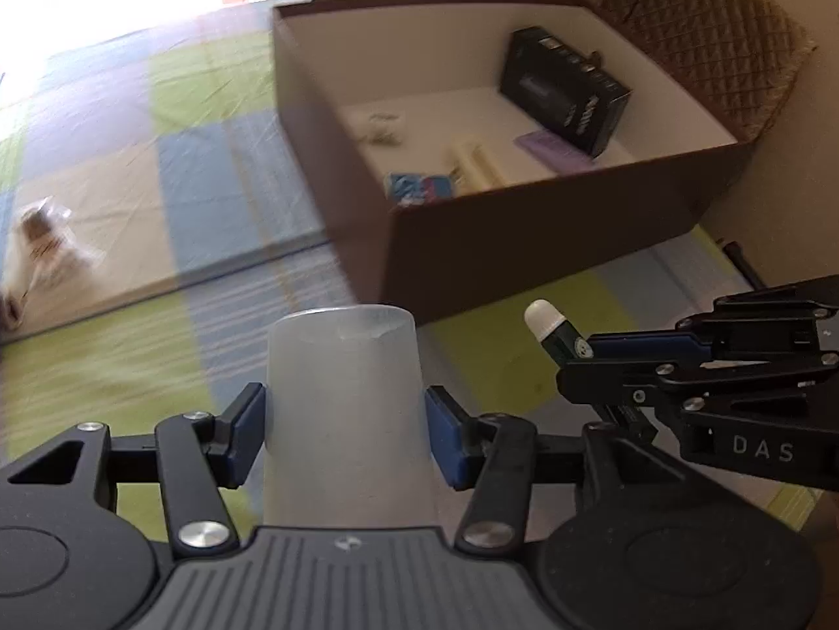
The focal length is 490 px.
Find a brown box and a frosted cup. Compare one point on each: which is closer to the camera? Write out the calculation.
Brown box: pixel (420, 57), depth ≈ 42.3 cm
Frosted cup: pixel (348, 440), depth ≈ 12.7 cm
Comparison: 12.7 < 42.3
Closer: frosted cup
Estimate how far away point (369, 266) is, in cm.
26.8
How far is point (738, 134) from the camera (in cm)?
29.9
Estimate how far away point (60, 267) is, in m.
0.30
